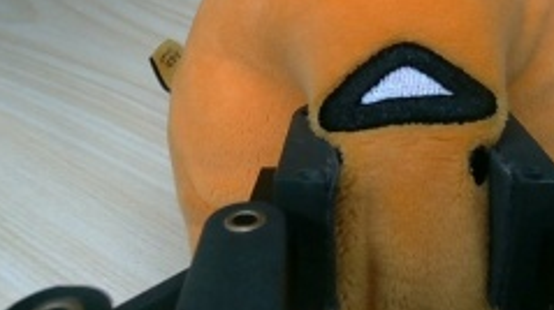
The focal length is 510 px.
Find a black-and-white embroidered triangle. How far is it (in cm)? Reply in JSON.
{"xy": [406, 89], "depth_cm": 8.2}
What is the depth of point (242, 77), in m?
0.103
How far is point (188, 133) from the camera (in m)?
0.111
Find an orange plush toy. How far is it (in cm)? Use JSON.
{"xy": [404, 15], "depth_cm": 8.4}
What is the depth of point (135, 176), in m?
0.207
